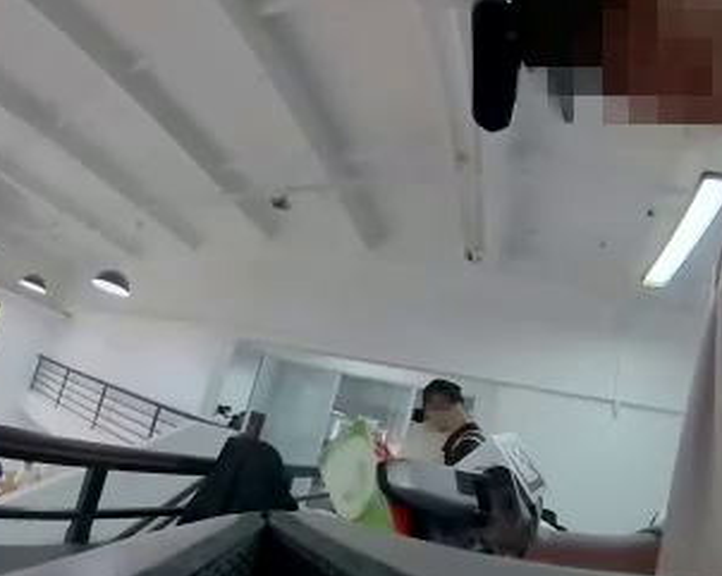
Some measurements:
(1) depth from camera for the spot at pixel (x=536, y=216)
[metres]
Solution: 3.280 metres.
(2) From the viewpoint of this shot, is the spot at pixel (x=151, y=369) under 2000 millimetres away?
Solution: No.
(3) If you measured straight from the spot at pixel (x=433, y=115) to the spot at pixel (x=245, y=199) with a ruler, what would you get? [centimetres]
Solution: 243.4 centimetres.
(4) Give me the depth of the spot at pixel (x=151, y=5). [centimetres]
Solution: 207.8 centimetres.
